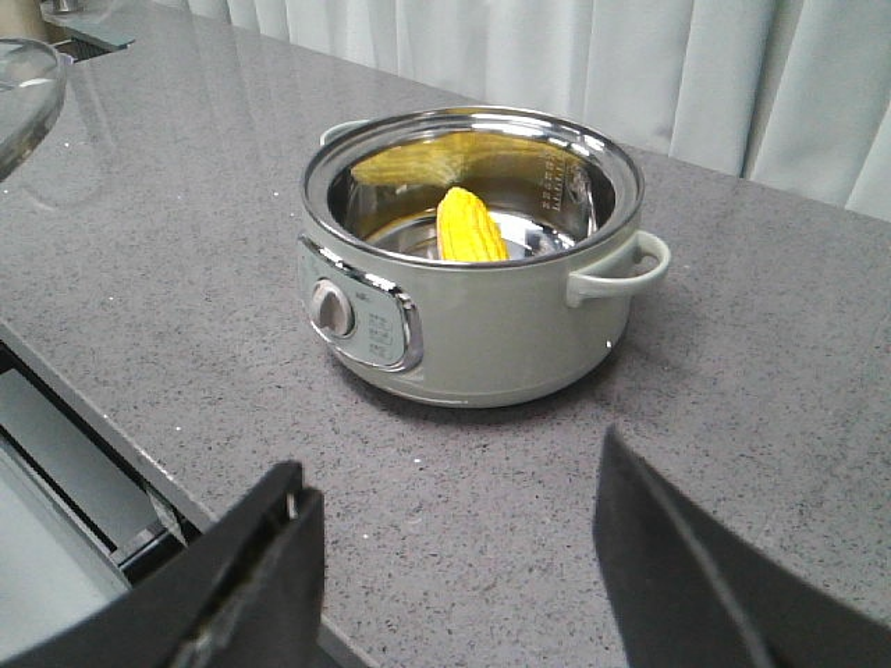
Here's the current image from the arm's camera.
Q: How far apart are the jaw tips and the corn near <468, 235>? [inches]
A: About 15.3 in
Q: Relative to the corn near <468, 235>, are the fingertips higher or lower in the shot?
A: Lower
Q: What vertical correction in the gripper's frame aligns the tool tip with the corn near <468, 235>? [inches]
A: 1.9 in down
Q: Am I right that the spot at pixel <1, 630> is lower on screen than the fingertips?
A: Yes
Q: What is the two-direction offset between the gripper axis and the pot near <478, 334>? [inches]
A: 0.7 in right, 3.3 in down
